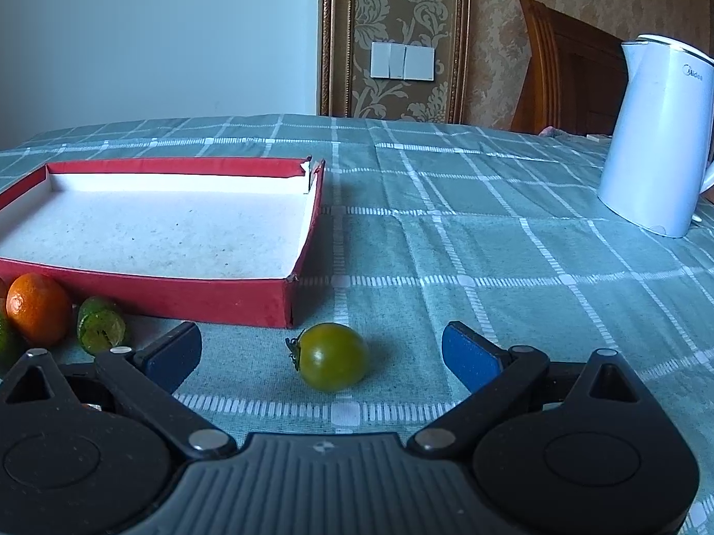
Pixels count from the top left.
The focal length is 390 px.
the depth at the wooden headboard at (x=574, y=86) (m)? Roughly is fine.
0.94 m
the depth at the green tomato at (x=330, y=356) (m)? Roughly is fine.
0.16 m
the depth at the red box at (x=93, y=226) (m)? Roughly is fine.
0.30 m
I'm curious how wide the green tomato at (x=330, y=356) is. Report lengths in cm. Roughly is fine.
3 cm
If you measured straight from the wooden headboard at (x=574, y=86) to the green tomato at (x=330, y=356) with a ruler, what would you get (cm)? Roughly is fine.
121 cm
